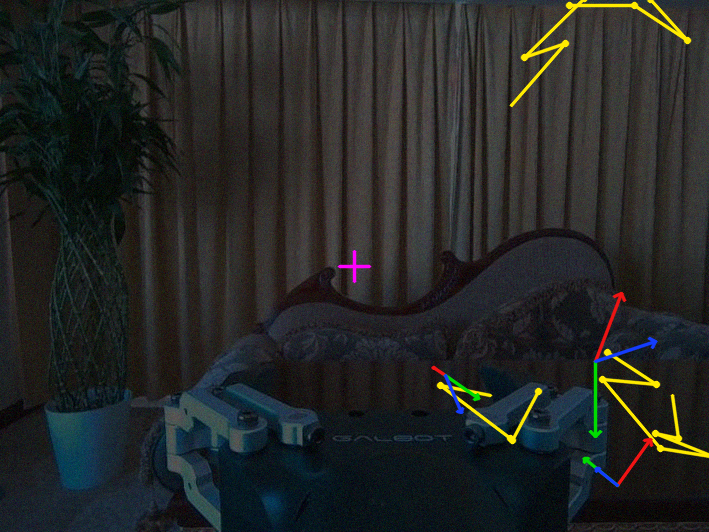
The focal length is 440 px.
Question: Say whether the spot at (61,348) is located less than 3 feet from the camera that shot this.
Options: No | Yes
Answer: No

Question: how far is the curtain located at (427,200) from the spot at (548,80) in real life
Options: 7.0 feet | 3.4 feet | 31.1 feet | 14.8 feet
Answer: 3.4 feet

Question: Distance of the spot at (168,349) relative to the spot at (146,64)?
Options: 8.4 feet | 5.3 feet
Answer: 5.3 feet

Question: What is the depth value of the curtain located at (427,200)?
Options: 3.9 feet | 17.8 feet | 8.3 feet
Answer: 8.3 feet

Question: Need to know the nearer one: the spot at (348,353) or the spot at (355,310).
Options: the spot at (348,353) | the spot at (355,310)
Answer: the spot at (348,353)

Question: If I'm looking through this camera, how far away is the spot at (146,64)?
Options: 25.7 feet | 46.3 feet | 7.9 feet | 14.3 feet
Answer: 7.9 feet

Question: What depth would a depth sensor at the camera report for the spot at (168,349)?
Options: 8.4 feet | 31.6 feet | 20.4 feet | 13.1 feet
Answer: 8.4 feet

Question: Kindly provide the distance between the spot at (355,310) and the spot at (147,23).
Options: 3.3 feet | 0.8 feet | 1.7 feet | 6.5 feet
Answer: 6.5 feet

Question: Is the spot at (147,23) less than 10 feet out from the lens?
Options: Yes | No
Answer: Yes

